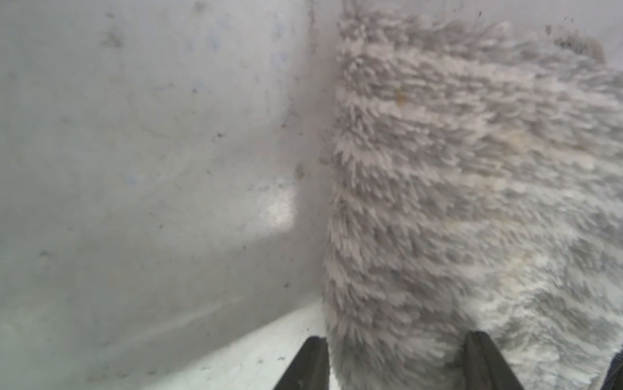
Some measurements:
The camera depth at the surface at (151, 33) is 72 mm.
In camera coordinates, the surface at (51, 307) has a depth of 88 mm.
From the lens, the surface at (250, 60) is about 80 mm away.
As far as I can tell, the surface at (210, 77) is 79 mm from the camera.
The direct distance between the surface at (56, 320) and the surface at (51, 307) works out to 3 mm.
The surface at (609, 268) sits 84 mm from the camera.
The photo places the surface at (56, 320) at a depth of 90 mm.
